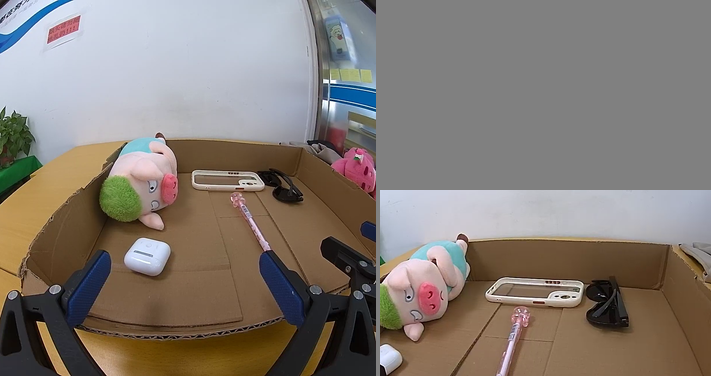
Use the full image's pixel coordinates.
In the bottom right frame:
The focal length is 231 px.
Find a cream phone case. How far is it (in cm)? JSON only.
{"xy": [536, 292], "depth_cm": 37.0}
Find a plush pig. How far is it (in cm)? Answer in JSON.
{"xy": [419, 292], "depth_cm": 25.3}
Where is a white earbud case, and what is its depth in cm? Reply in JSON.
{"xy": [383, 357], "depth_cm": 19.7}
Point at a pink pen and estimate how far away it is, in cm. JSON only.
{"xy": [509, 353], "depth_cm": 23.4}
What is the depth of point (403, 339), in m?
0.263
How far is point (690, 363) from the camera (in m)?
0.218
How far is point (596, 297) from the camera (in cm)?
34.2
